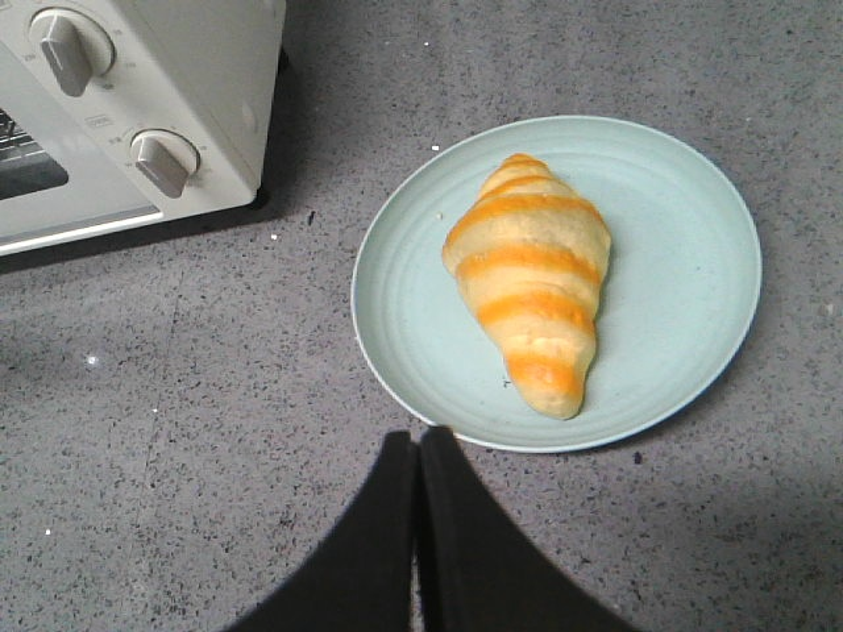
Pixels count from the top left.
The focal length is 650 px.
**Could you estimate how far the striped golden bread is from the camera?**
The camera is 30.4 cm from the striped golden bread.

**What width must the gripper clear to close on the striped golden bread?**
I'd put it at 7.4 cm.

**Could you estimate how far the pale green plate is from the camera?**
Depth: 32.2 cm.

